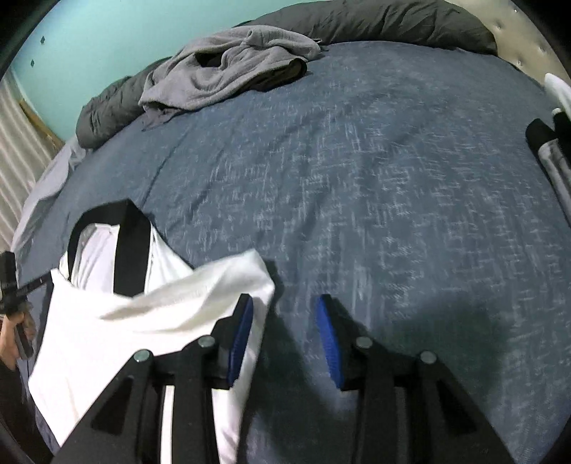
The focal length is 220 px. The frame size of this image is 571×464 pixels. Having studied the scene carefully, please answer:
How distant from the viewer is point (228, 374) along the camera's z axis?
0.063m

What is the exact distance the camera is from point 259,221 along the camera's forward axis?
0.539 ft

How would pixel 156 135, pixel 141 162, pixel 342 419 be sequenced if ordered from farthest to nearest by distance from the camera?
pixel 156 135
pixel 141 162
pixel 342 419

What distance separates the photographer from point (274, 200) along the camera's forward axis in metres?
0.170

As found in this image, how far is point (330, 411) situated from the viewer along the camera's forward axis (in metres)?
0.089

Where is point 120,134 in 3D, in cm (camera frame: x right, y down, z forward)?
(-65.3, -44.0, 59.8)

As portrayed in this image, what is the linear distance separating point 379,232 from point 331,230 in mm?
32

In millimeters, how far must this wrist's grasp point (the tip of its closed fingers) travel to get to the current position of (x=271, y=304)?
10

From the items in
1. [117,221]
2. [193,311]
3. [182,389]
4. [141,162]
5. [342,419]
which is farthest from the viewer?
[141,162]

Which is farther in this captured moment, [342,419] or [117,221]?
[117,221]

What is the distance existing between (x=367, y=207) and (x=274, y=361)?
0.380 feet

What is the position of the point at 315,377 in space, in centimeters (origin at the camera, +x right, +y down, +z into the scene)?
(1.6, 7.1, 10.2)

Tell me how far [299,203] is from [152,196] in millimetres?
198

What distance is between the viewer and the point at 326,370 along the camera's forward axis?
0.337 ft

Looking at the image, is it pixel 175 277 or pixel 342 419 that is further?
pixel 175 277

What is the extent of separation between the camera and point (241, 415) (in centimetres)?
9.6

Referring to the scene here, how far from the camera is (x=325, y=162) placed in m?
0.176

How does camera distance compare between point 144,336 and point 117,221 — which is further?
point 117,221

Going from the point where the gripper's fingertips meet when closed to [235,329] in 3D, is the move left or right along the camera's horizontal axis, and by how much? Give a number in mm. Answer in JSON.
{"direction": "left", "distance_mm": 22}

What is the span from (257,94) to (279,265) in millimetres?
337

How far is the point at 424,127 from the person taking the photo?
168mm

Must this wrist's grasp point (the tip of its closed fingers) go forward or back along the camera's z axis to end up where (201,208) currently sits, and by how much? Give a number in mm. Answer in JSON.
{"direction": "forward", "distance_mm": 62}

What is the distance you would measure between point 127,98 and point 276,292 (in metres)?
0.933

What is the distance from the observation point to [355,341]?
7.6cm

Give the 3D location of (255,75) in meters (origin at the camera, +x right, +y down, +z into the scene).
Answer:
(-0.060, -0.335, 0.333)

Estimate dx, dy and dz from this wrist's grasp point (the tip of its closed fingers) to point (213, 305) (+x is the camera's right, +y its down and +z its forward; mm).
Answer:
(-48, 1, 3)

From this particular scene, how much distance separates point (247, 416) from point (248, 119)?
32.5 cm
